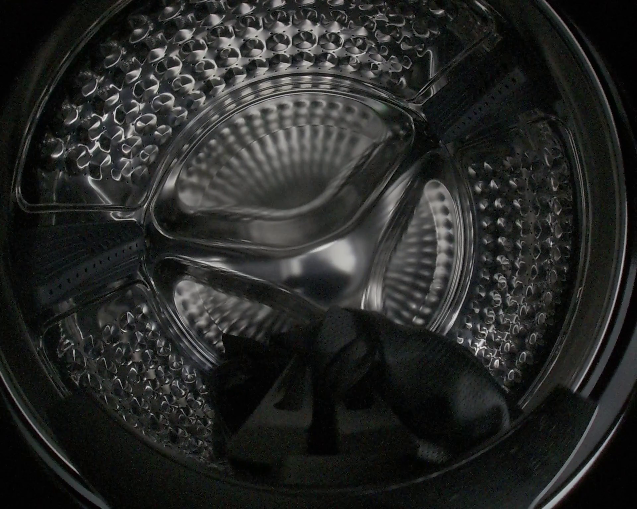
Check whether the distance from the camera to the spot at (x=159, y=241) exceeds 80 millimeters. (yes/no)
yes
